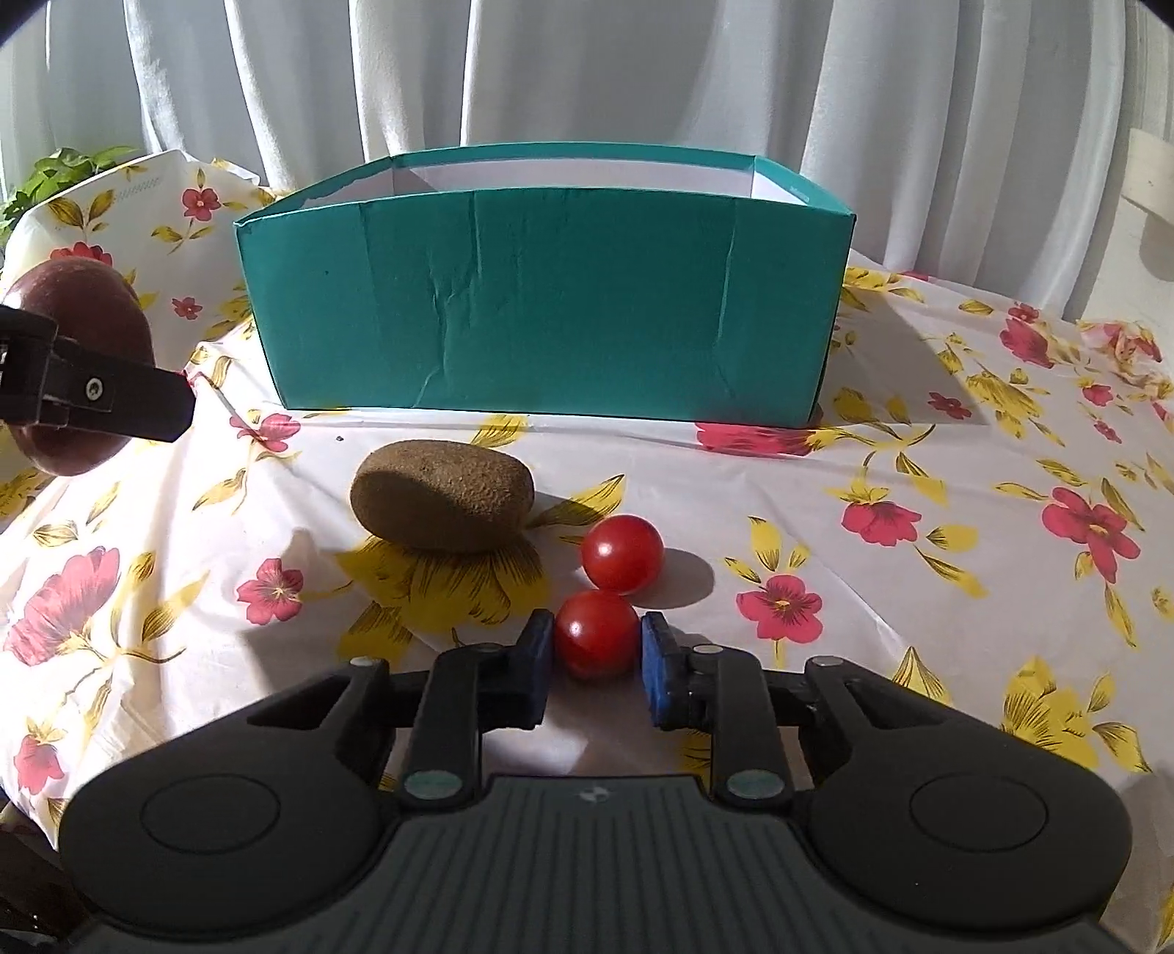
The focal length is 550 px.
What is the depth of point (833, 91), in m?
0.384
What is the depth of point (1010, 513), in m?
0.213
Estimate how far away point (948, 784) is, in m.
0.048
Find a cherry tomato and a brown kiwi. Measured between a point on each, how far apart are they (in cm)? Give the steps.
Cherry tomato: at (596, 635), depth ≈ 13.2 cm
Brown kiwi: at (442, 495), depth ≈ 17.4 cm
Difference in the image plane ≈ 6.1 cm
Depth difference = 17.4 - 13.2 = 4.2 cm
Total distance = sqrt(difference in the image plane^2 + depth difference^2) = sqrt(6.1^2 + 4.2^2) = 7.4 cm
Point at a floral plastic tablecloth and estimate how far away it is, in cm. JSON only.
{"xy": [916, 514], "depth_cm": 21.3}
